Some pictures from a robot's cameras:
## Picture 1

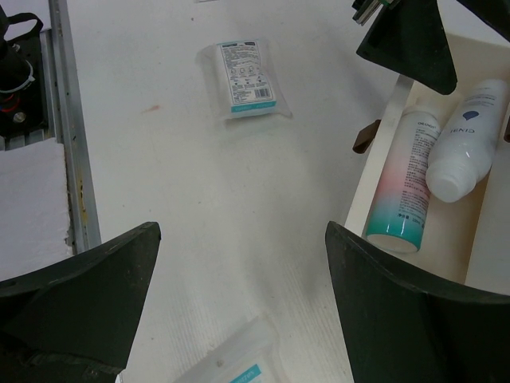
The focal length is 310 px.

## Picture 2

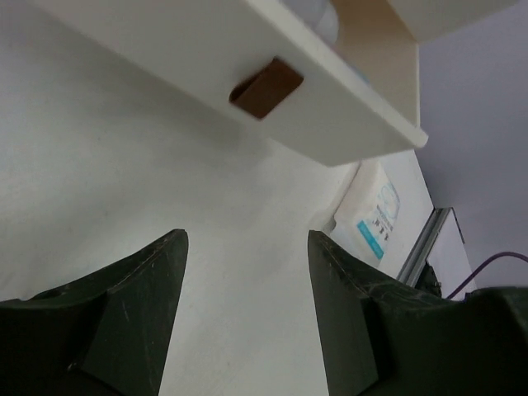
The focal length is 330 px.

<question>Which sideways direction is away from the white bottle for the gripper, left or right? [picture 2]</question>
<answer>Left</answer>
